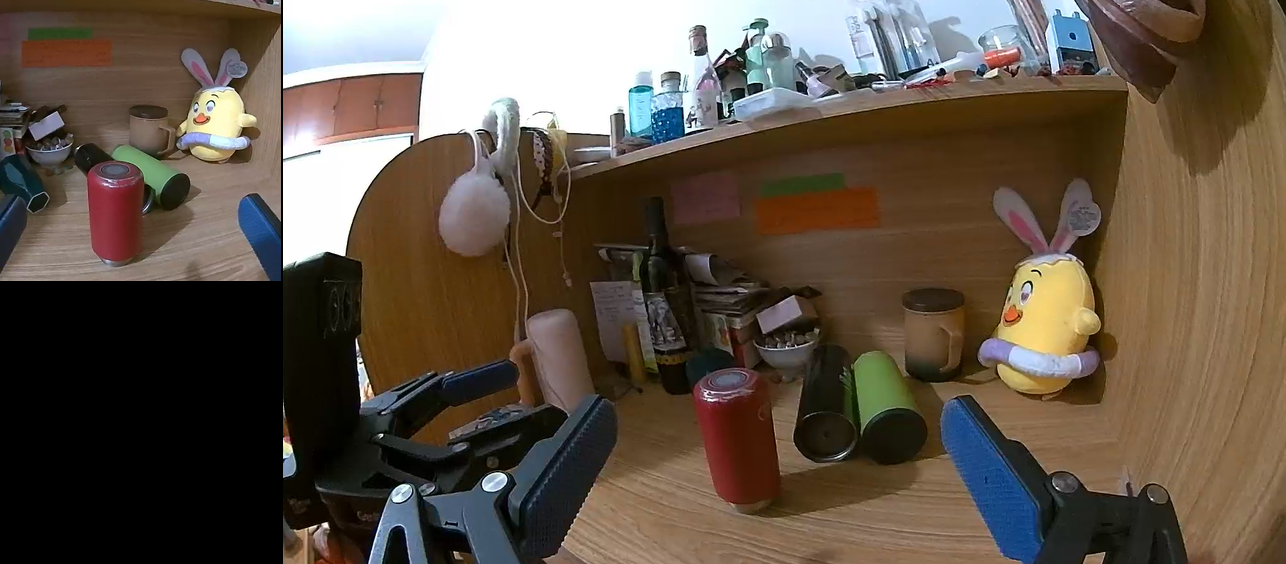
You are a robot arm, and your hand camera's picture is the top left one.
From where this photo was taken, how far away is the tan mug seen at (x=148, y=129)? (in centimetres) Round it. I'd estimate 55 centimetres.
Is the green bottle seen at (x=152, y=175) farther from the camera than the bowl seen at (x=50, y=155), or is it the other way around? The more distant is the bowl.
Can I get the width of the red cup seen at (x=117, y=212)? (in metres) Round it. Something like 0.06 metres.
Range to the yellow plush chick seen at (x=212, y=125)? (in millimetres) 535 millimetres from the camera.
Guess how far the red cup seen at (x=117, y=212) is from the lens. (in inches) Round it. That's 10 inches.
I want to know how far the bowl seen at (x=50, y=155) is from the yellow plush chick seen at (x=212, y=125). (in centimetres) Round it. That's roughly 35 centimetres.
